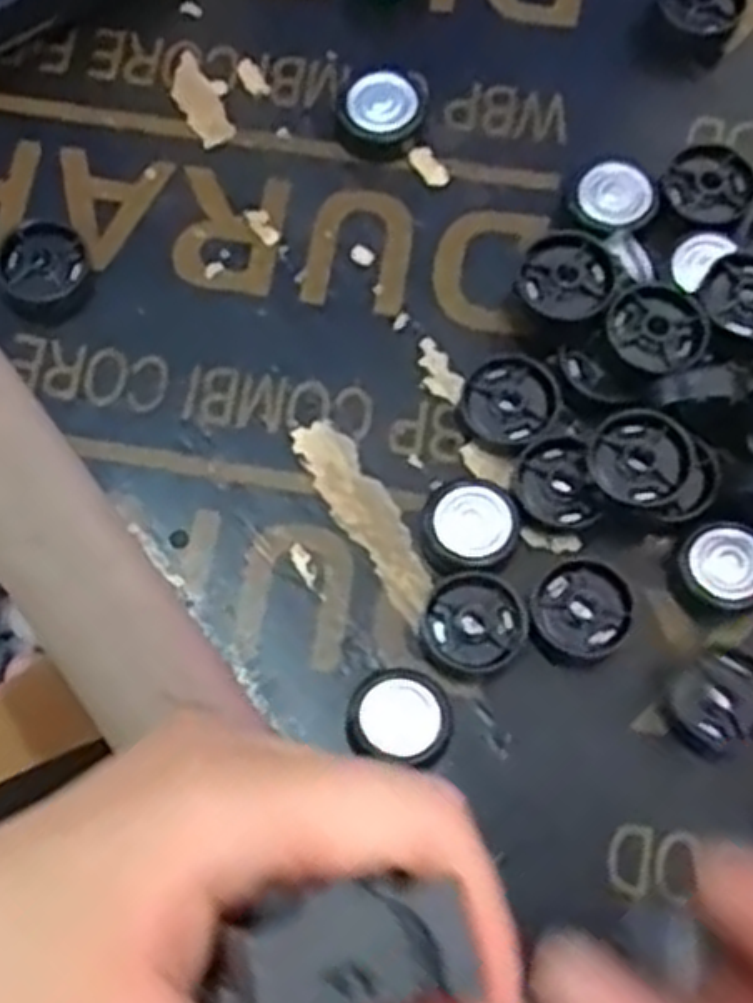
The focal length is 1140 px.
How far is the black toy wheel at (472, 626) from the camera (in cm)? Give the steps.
Edge pixels: (418, 626), (528, 626)
True size ≈ 2.7 cm
Apparent size = 528 − 418 = 110 px
Distance = focal length × true size / apparent size = 1140 × 2.7 / 110 = 28.0 cm
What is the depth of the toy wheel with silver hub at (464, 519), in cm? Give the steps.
Edge pixels: (421, 525), (520, 525)
True size ≈ 2.5 cm
Apparent size = 520 − 421 = 99 px
Distance = focal length × true size / apparent size = 1140 × 2.5 / 99 = 28.8 cm
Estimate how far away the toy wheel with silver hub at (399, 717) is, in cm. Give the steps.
Edge pixels: (346, 719), (453, 719)
True size ≈ 2.5 cm
Apparent size = 453 − 346 = 107 px
Distance = focal length × true size / apparent size = 1140 × 2.5 / 107 = 26.6 cm
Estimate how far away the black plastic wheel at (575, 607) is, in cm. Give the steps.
Edge pixels: (580, 559), (580, 667)
True size ≈ 2.6 cm
Apparent size = 667 − 559 = 108 px
Distance = focal length × true size / apparent size = 1140 × 2.6 / 108 = 27.4 cm
